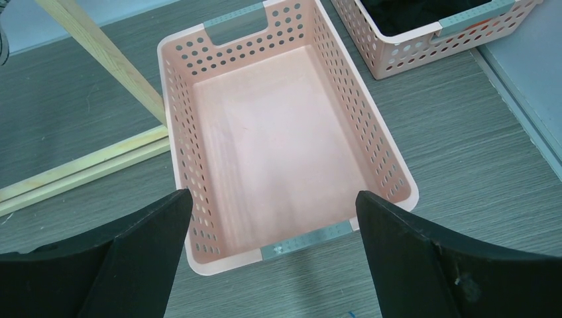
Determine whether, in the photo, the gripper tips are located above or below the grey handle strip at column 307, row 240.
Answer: Above.
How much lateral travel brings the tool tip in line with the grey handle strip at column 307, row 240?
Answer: 2.8 cm right.
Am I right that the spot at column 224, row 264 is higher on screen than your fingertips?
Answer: No.
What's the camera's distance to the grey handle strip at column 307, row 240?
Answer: 24.1 cm.
